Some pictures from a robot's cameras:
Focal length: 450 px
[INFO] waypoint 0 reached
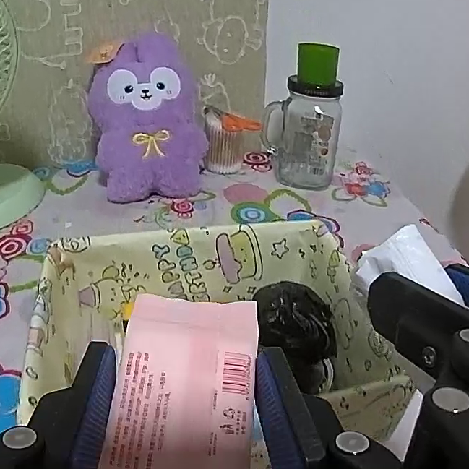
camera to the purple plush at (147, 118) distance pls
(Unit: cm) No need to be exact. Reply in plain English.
About 52 cm.
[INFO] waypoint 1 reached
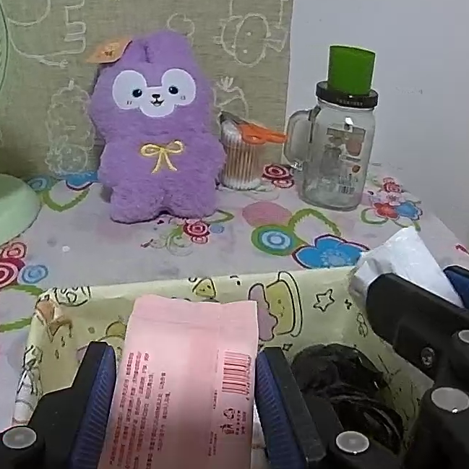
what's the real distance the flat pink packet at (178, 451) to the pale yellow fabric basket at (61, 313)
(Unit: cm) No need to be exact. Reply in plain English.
It comes to 14 cm.
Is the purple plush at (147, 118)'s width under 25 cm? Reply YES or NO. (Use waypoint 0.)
YES
